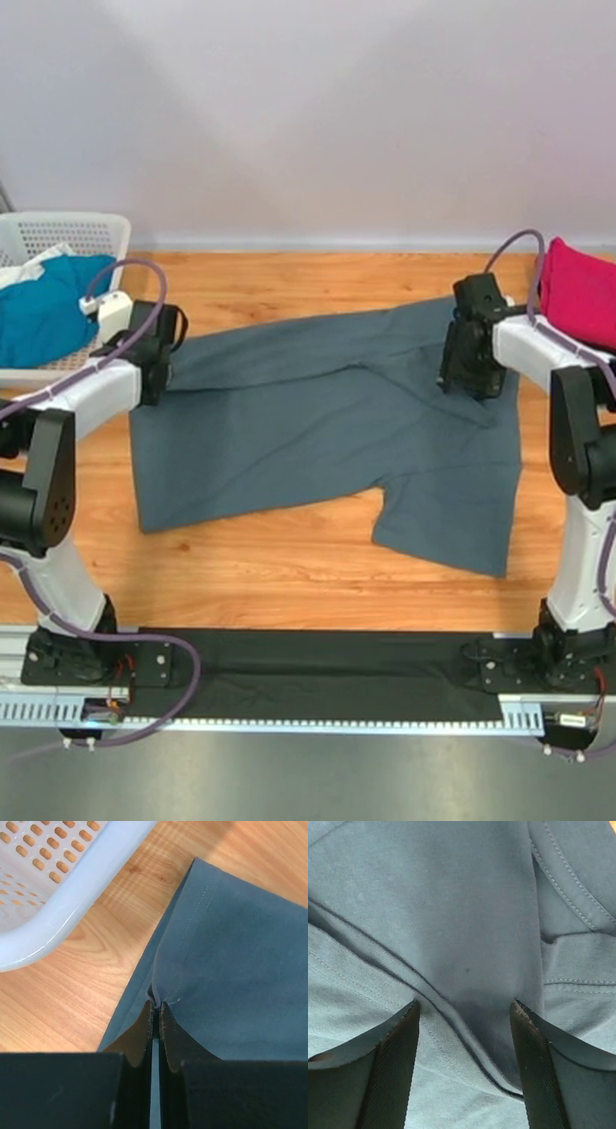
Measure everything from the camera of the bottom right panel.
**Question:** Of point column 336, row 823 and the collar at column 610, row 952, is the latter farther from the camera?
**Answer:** yes

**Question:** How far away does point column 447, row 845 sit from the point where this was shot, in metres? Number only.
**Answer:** 0.112

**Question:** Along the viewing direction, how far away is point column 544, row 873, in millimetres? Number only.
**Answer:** 118

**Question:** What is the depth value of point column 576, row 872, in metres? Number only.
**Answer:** 0.116

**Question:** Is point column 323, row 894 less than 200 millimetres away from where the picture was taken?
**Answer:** yes

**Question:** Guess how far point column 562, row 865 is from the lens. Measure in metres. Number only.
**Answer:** 0.115

